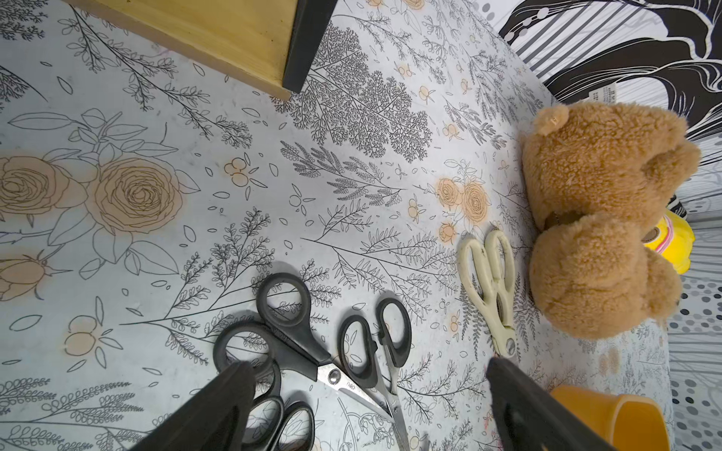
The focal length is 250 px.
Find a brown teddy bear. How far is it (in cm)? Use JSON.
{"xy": [607, 158], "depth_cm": 24.9}
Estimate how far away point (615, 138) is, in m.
0.244
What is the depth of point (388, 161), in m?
0.227
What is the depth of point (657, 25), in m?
0.320
